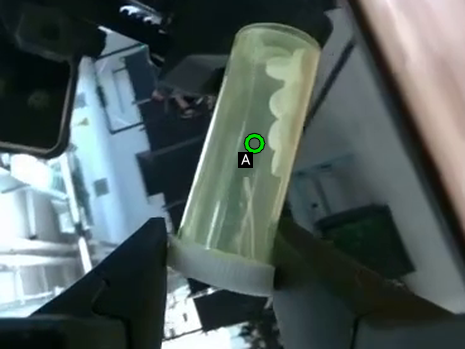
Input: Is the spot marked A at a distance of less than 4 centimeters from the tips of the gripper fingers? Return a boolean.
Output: True
